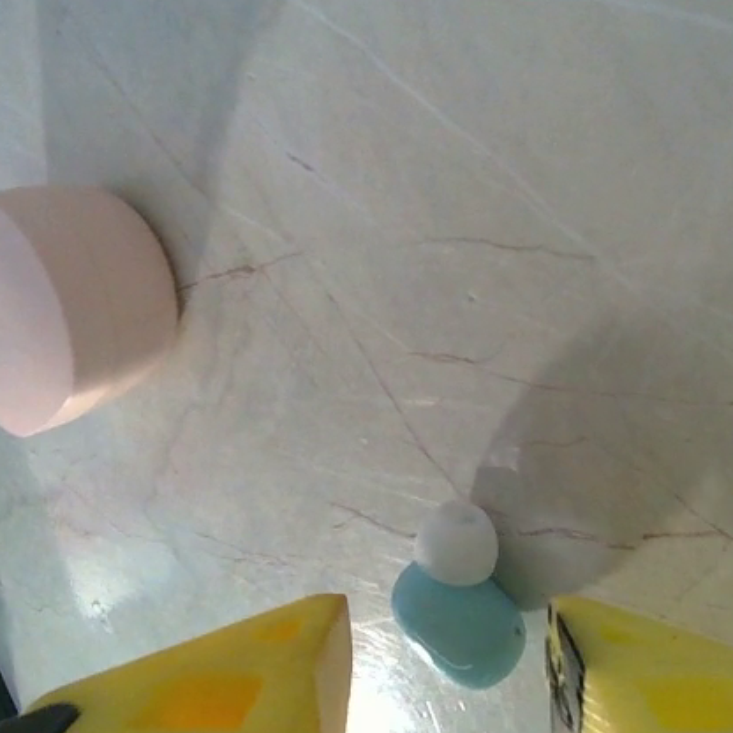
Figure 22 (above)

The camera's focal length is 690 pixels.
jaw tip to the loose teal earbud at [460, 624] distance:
0.8 cm
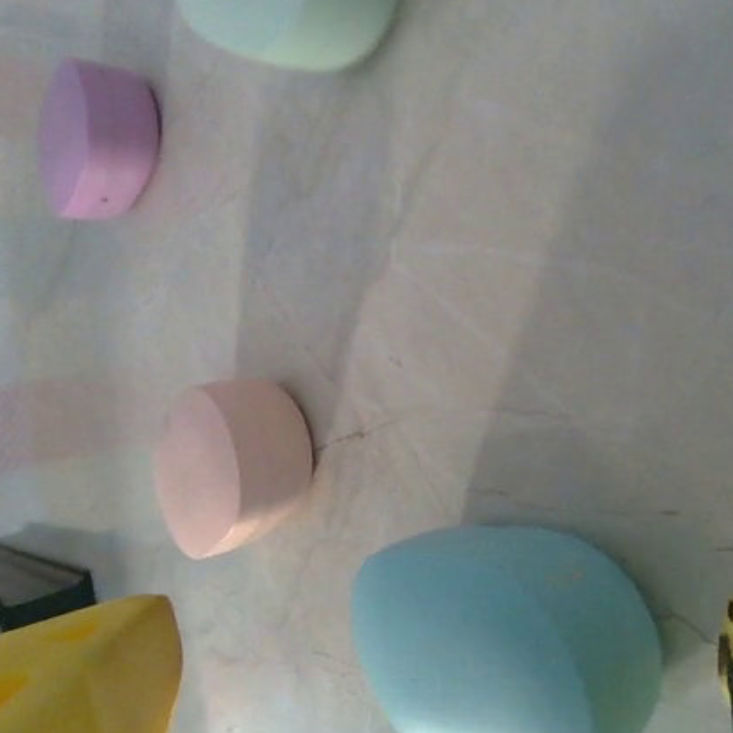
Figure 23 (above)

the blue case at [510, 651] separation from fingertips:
1.3 cm
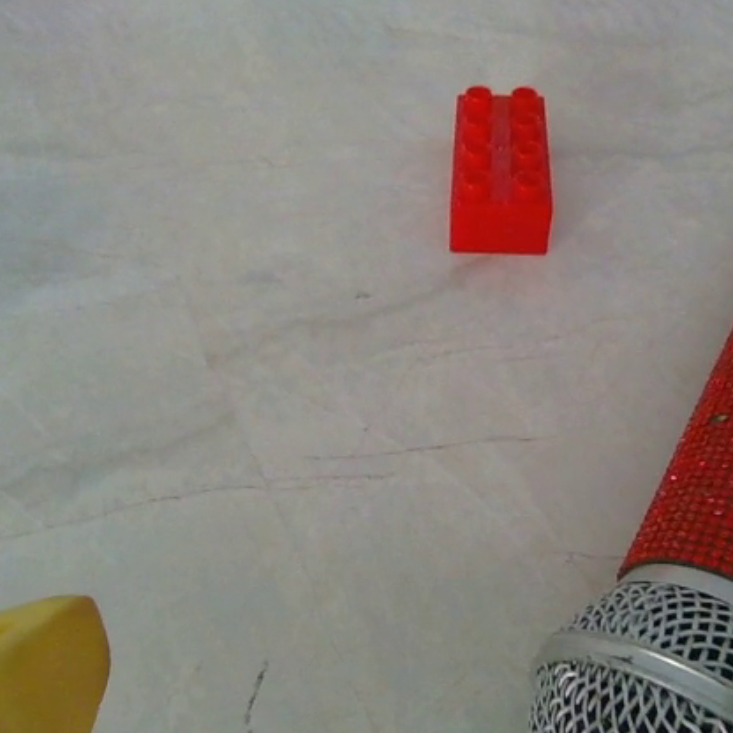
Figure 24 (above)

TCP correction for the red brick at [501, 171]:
Right by 1.8 cm / up by 3.2 cm
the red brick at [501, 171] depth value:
22.2 cm
